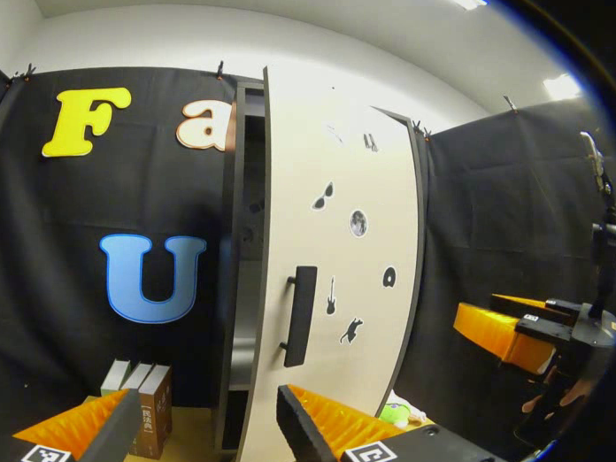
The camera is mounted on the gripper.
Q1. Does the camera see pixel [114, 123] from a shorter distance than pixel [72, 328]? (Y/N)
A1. N

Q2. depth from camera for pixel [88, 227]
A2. The depth is 63.7 centimetres.

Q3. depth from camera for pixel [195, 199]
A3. 80.3 centimetres or so.

